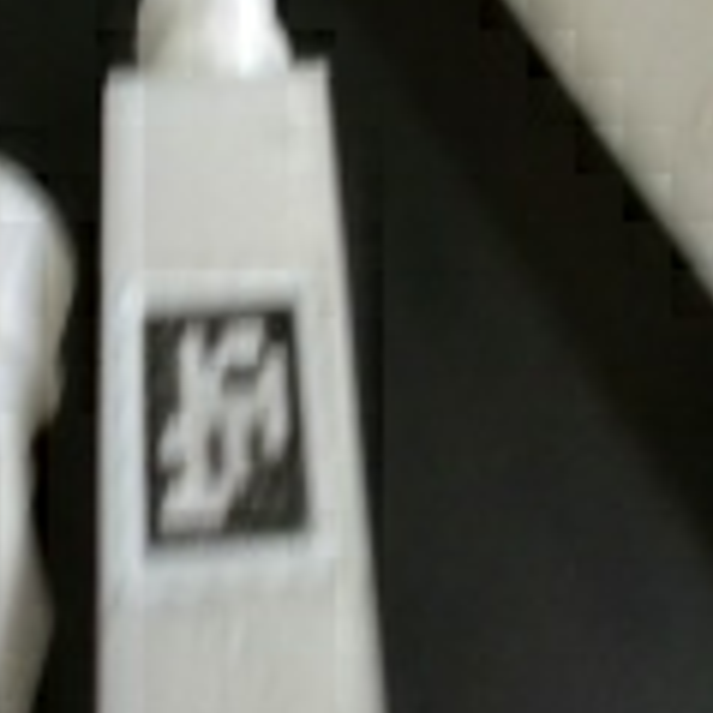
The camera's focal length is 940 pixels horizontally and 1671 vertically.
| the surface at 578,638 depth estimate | 0.140 m |
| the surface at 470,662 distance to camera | 0.137 m |
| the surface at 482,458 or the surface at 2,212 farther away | the surface at 482,458 |
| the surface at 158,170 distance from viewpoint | 0.121 m |
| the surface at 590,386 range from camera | 0.153 m |
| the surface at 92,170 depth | 0.156 m |
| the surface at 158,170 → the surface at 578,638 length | 0.070 m |
